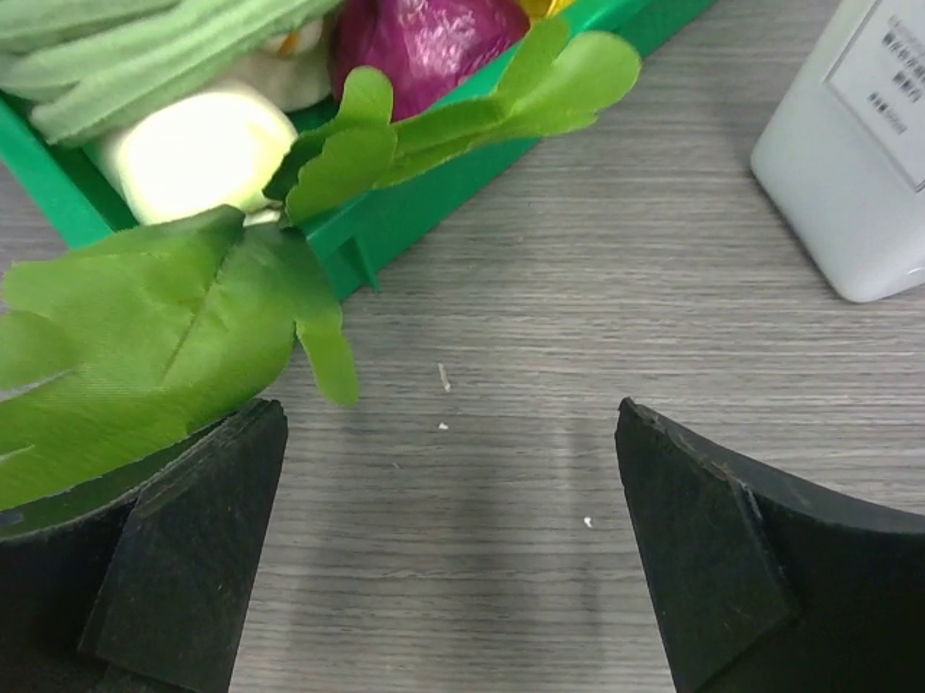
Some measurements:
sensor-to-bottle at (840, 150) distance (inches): 7
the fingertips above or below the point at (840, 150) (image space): below
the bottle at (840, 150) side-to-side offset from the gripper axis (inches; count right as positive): +5
